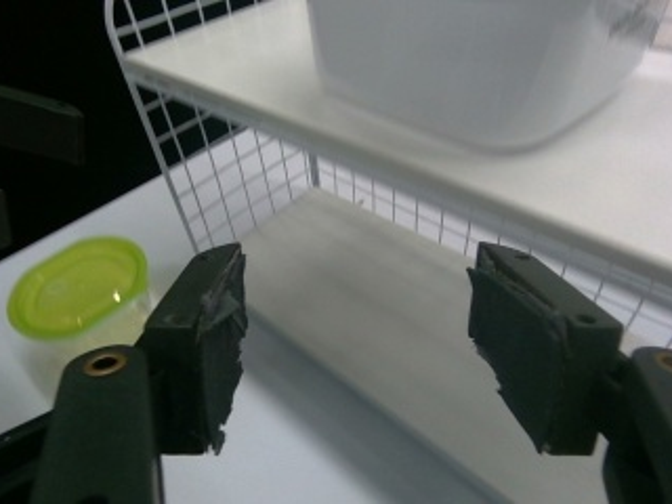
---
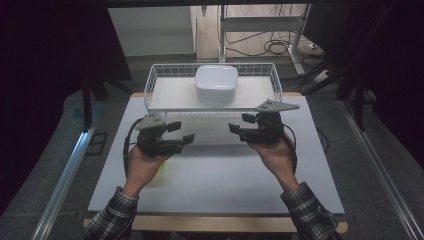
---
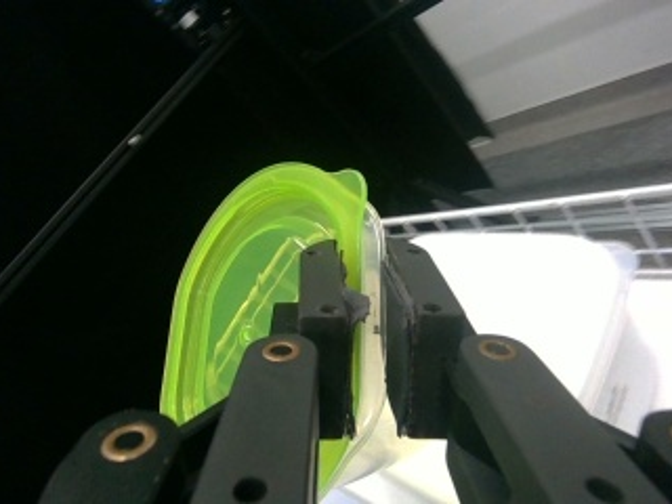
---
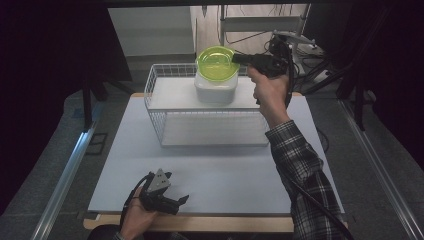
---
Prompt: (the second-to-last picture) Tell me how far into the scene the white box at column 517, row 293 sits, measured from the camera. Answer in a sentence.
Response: I'd say 181 mm.

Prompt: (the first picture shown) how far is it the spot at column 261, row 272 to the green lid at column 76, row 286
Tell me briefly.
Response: Looks like 145 mm.

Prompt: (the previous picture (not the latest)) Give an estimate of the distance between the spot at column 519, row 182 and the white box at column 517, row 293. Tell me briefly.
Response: About 1574 mm.

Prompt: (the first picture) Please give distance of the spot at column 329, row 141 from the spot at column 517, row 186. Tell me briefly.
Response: Straight line: 77 mm.

